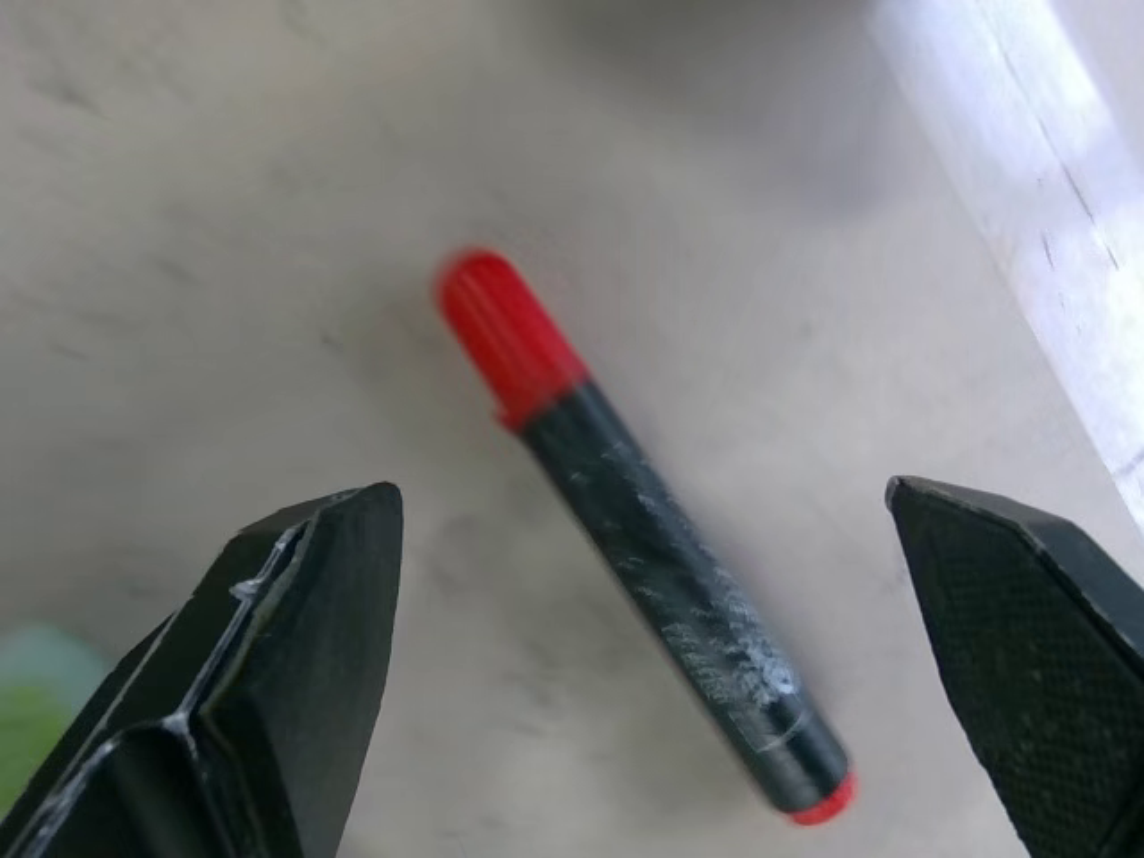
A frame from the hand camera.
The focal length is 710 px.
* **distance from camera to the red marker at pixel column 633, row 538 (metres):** 0.12
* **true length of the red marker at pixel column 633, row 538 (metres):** 0.12
